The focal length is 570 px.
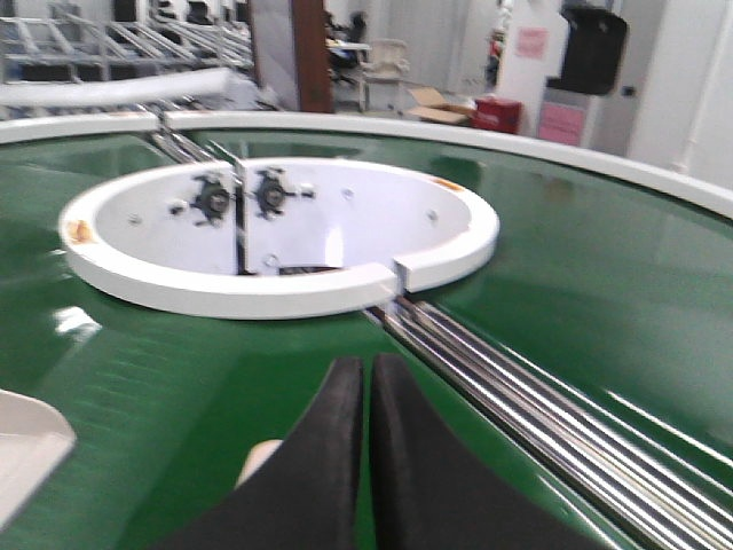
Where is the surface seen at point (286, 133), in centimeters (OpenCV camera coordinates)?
(-21.7, -34.4, 156.6)

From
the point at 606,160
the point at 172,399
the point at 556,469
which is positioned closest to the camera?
the point at 556,469

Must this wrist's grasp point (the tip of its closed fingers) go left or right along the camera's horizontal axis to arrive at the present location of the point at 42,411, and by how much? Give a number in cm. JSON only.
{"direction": "left", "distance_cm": 24.4}

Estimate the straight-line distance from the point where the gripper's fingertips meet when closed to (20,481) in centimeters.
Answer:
39.0

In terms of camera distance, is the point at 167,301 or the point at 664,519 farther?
the point at 167,301

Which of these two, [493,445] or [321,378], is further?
[321,378]

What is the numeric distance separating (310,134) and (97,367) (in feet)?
3.775

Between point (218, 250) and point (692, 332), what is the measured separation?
0.798m

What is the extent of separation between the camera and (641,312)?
698 mm

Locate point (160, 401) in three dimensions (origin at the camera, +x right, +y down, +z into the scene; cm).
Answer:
(-17.6, 12.3, 49.1)

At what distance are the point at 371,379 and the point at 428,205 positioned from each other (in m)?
0.952

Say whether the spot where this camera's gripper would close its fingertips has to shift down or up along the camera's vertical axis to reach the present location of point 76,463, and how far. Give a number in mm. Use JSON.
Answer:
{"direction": "down", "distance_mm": 121}

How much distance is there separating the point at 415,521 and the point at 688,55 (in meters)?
3.654

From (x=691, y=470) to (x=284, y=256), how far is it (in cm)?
86.3

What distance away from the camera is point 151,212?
3.148ft

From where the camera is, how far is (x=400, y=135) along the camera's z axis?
1610 mm

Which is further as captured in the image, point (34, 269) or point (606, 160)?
point (606, 160)

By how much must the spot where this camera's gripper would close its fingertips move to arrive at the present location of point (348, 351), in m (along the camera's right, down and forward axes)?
(-0.017, 0.065, 0.457)

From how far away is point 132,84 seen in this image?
188.3cm

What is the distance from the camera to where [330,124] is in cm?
162.6

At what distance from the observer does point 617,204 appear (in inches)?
44.17

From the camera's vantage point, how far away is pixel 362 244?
115.1cm

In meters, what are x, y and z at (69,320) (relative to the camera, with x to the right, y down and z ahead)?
(-0.311, 0.065, 0.602)

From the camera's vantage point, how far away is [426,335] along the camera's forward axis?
62.3 centimetres

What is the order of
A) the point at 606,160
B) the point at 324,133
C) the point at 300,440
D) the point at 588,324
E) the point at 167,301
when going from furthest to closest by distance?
1. the point at 324,133
2. the point at 606,160
3. the point at 588,324
4. the point at 167,301
5. the point at 300,440

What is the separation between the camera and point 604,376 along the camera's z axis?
56.7 centimetres

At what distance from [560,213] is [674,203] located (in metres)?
0.282
